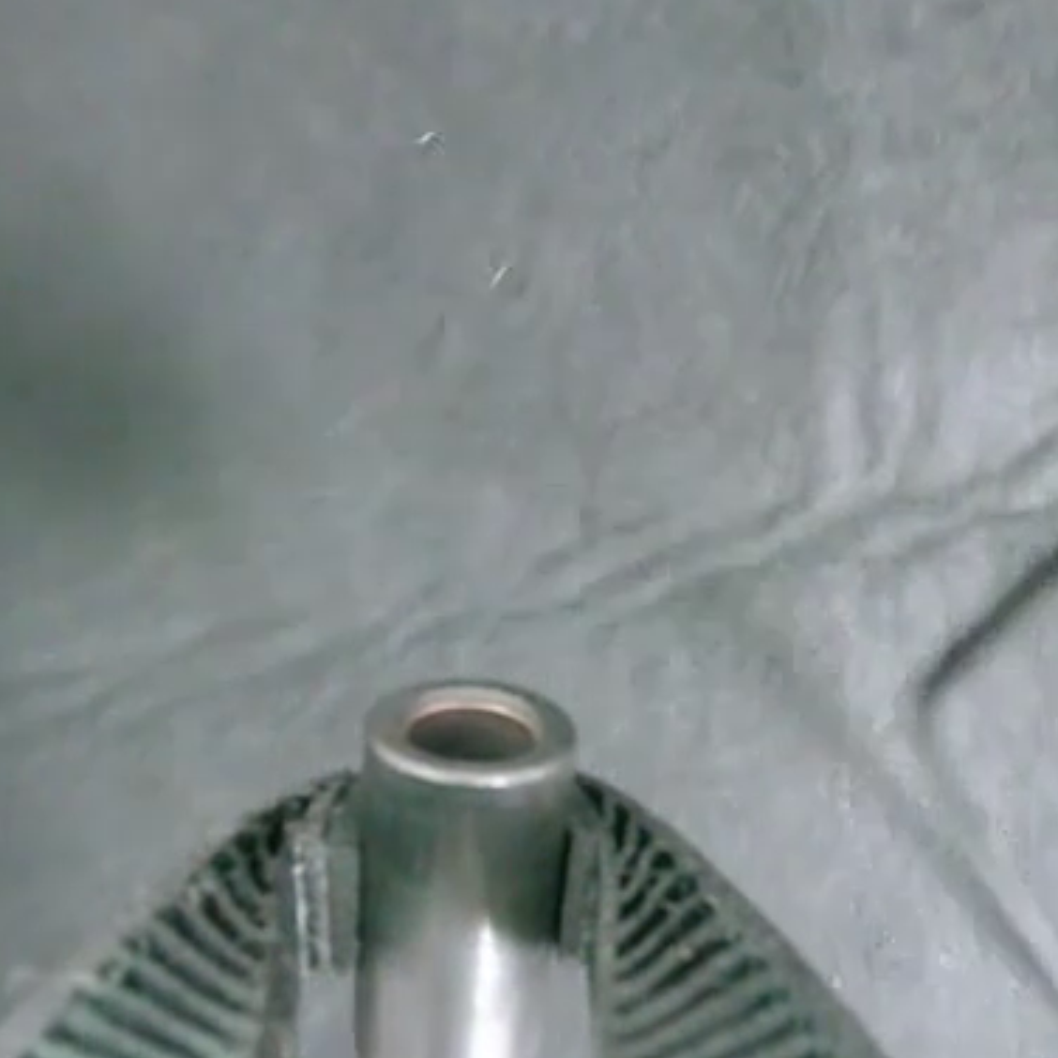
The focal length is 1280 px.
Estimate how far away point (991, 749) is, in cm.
21.1
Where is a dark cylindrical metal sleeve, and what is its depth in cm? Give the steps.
Pixel: (468, 780)
Edge pixels: (361, 893), (561, 893)
Span in the image = 561 − 361 = 200 px
Real span ≈ 1.9 cm
Depth = focal length × real span / span in the image = 1280 × 1.9 / 200 = 12.2 cm
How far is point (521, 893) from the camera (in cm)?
11.8
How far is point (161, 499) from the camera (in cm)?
21.4
